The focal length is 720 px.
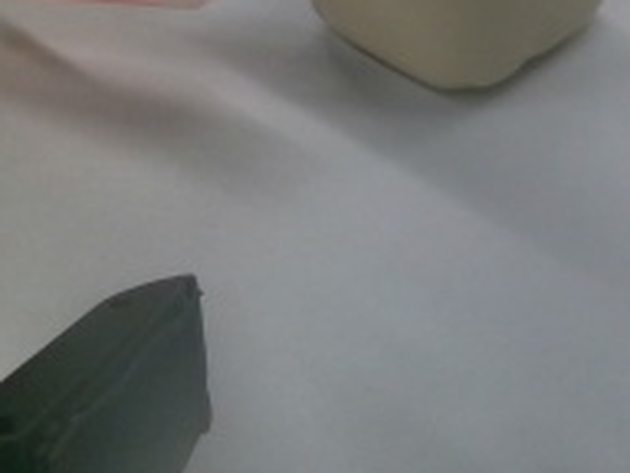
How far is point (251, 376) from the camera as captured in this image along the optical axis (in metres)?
0.164

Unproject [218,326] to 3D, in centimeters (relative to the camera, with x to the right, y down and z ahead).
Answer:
(-2.2, 2.1, 17.4)

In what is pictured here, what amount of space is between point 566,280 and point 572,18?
93 millimetres

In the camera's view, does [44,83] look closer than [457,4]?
No

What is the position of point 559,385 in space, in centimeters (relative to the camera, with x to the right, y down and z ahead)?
(5.3, 3.3, 14.8)

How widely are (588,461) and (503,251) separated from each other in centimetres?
5.8

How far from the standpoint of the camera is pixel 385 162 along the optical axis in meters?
0.203

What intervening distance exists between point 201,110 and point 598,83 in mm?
124

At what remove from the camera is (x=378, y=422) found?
0.151 meters

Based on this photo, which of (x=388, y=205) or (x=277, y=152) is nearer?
(x=388, y=205)

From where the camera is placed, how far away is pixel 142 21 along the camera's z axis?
26.9 centimetres

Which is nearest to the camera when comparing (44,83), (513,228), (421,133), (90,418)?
(90,418)

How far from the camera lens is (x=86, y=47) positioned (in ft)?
0.857

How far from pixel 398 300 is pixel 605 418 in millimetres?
55

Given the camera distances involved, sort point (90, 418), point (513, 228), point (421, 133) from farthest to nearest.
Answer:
point (421, 133), point (513, 228), point (90, 418)

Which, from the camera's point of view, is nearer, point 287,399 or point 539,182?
point 287,399

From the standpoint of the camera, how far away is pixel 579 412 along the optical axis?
0.144 metres

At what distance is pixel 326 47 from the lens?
244 mm

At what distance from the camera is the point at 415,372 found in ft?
0.516

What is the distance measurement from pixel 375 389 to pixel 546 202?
0.231 feet

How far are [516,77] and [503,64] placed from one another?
1.8cm

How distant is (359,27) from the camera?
223mm

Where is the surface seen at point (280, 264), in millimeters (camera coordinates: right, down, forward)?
(-8, 7, 184)
